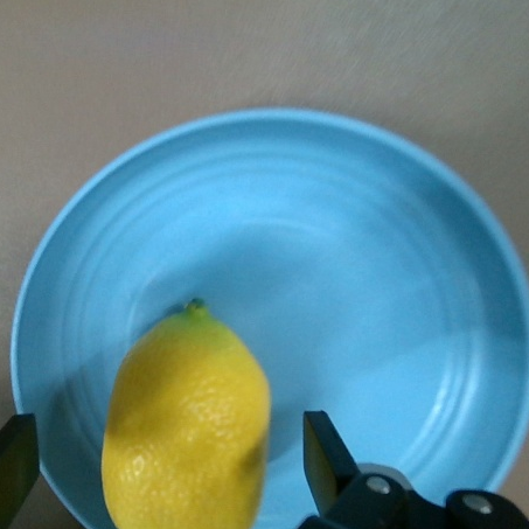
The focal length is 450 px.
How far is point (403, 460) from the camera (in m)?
0.193
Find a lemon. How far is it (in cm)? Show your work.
Location: (186, 420)
Edges: (108, 416), (270, 416)
Size in the image = 270 − 108 = 162 px
Physical size ≈ 5.8 cm
Distance from the camera = focal length × physical size ÷ size in the image = 450 × 5.8 ÷ 162 = 16.1 cm
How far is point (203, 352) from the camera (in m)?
0.160
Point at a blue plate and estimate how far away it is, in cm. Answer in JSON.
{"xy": [384, 276], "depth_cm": 18.0}
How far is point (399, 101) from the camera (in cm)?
17.6
